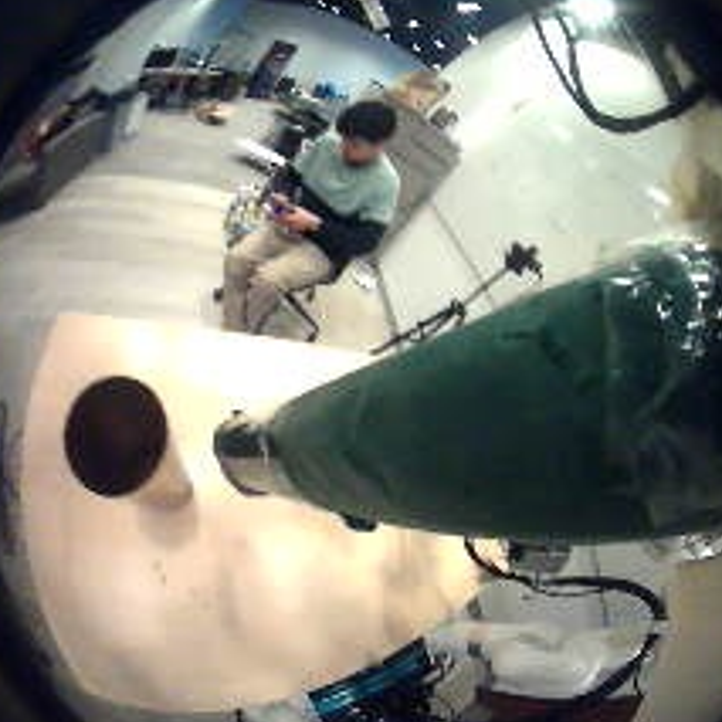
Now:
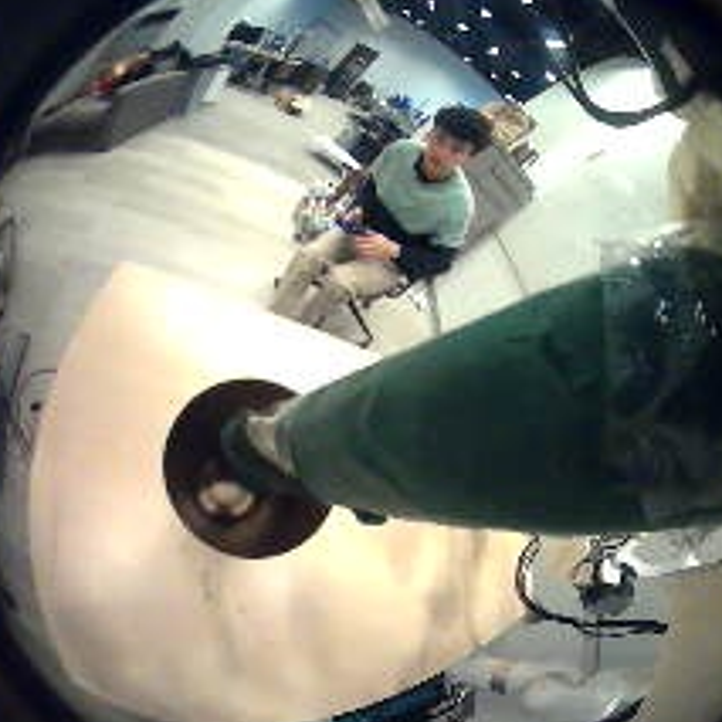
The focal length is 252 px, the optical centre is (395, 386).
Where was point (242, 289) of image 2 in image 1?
[185, 309]
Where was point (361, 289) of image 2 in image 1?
[293, 282]
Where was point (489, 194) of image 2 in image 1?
[414, 164]
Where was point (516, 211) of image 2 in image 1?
[445, 175]
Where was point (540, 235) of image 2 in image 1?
[473, 195]
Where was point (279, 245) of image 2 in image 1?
[214, 257]
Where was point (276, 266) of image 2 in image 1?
[214, 277]
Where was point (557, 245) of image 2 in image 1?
[490, 202]
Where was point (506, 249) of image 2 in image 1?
[442, 215]
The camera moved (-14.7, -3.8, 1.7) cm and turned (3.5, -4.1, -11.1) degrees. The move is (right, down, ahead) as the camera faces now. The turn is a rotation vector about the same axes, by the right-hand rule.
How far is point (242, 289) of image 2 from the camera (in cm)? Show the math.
Match in image 1: (185, 309)
Lens distortion: too large to triangulate
Estimated depth ≈ 115.3 cm
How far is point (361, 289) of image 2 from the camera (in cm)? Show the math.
Match in image 1: (293, 282)
Lens distortion: too large to triangulate
Estimated depth ≈ 102.7 cm
